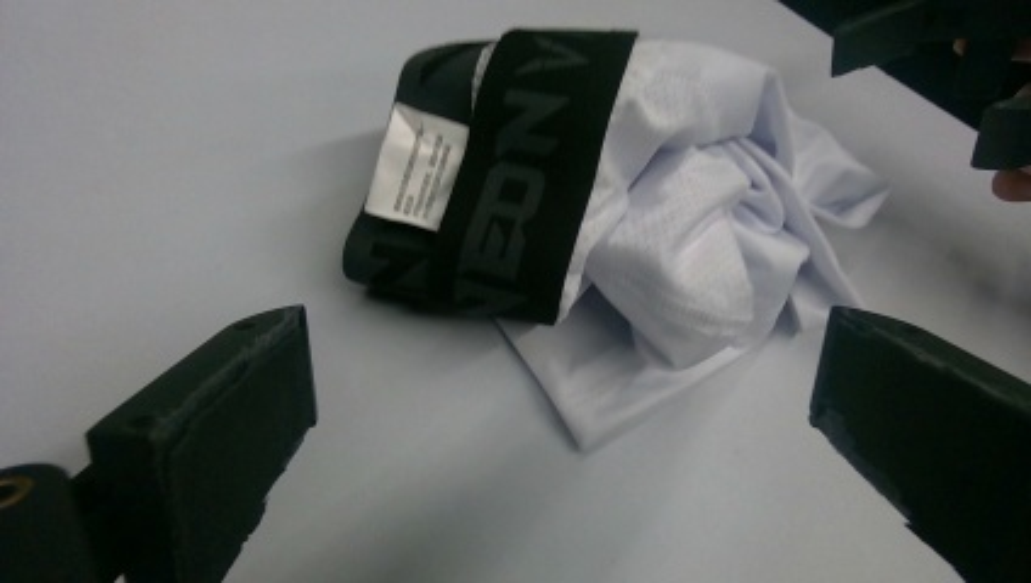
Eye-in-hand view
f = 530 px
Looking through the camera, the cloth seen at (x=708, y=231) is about 149 millimetres away.
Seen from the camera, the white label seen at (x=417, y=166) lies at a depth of 143 millimetres.
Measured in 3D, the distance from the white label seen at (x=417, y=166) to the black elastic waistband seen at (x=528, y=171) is 31 millimetres.
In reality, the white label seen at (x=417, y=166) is 20 millimetres wide.
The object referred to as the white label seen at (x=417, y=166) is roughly 30 millimetres long.
